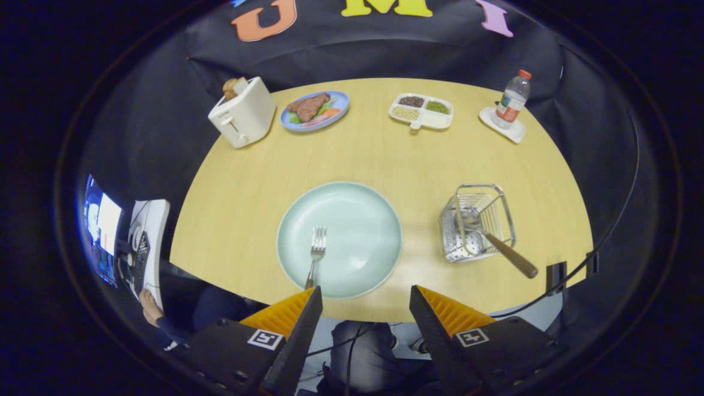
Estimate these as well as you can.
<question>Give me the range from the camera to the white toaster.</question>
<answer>0.372 m.</answer>
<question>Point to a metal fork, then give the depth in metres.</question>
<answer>x=315, y=254, 0.295 m</answer>
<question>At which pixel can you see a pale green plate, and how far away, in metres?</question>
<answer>x=364, y=221, 0.312 m</answer>
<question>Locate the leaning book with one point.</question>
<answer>Leaning book not visible.</answer>
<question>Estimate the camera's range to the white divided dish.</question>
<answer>0.428 m.</answer>
